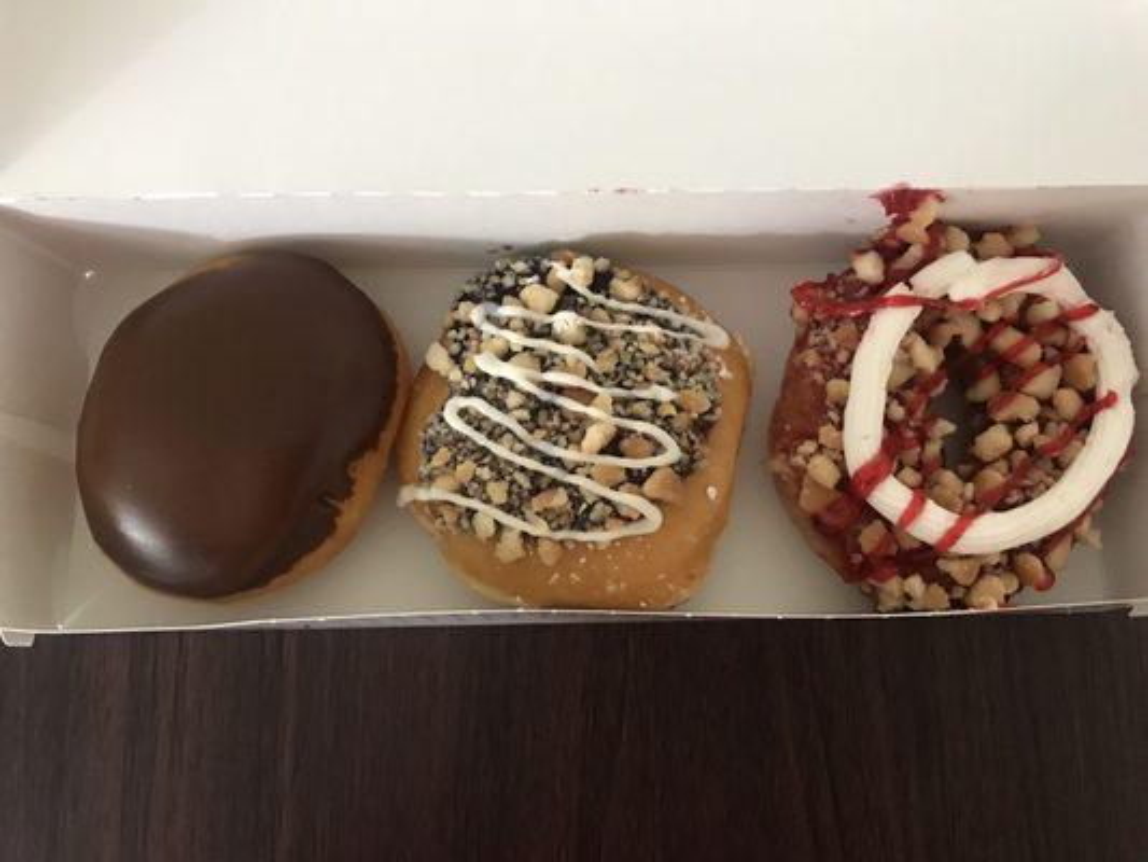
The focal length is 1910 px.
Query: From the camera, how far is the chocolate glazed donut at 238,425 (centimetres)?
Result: 48.5
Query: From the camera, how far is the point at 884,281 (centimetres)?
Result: 50.5
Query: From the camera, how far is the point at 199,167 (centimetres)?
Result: 48.6
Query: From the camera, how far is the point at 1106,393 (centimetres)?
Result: 49.9
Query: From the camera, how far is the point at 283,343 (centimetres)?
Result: 49.5
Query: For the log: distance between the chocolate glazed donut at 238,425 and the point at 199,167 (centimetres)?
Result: 6.7
